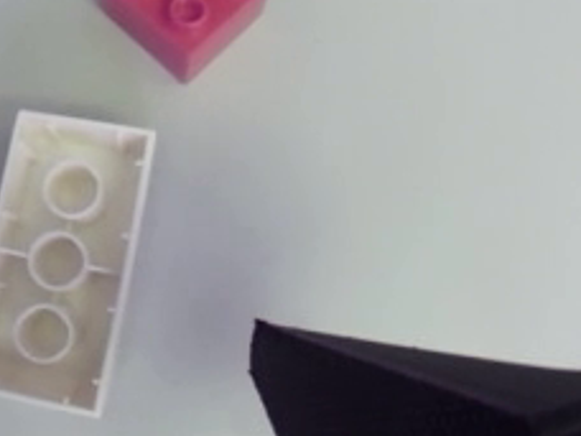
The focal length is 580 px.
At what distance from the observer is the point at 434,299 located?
0.158 metres

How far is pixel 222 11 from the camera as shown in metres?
0.134

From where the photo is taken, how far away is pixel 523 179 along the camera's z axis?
0.170 metres

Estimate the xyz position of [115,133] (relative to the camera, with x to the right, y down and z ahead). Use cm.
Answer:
(-3.8, -1.9, 12.3)

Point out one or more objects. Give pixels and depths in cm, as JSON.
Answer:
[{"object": "long white brick", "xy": [59, 258], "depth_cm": 11.8}]

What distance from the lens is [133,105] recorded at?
0.477 feet

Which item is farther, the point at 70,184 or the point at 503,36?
the point at 503,36

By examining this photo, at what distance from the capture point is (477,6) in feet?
0.575

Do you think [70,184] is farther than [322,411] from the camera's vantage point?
Yes

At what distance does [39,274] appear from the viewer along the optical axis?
4.56 inches

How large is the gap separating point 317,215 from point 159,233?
0.041m

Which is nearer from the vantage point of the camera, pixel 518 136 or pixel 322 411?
pixel 322 411

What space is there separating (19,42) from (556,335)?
181mm

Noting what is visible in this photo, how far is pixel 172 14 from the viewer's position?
5.01 inches

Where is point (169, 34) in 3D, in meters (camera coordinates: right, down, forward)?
(-0.027, -0.043, 0.130)

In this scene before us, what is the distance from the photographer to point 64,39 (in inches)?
5.65

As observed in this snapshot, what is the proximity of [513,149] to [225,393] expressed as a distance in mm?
110

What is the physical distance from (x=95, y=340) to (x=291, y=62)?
9.0 centimetres
